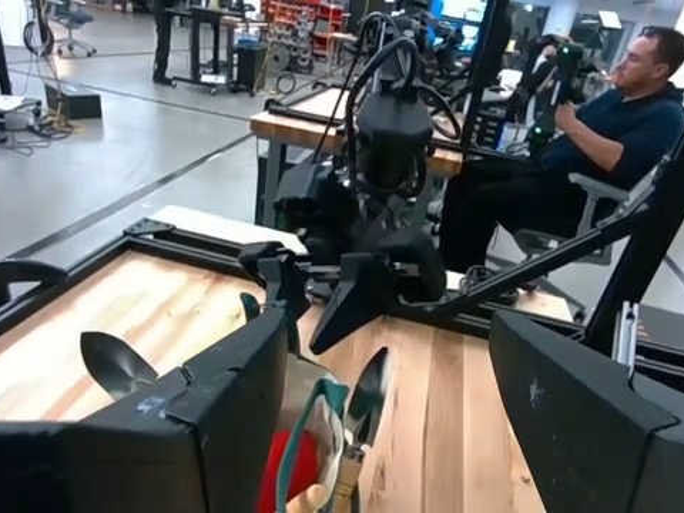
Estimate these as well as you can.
How far apart are the spot at <399, 244> and the spot at <486, 375> in real space, point to point? 13.4 in or so.
How far apart are the spot at <634, 429> and the spot at <602, 469> in real space, point to point? 0.4 in or so.
How far apart are the spot at <577, 337> and the spot at <188, 147> in real space, point to point? 134.7 in or so.
Is the spot at <634, 429> farther from the camera than the spot at <399, 244>, or is it the other way around? The spot at <399, 244>.
The spot at <71, 224> vs the spot at <602, 469>, which is nearer the lens? The closer one is the spot at <602, 469>.
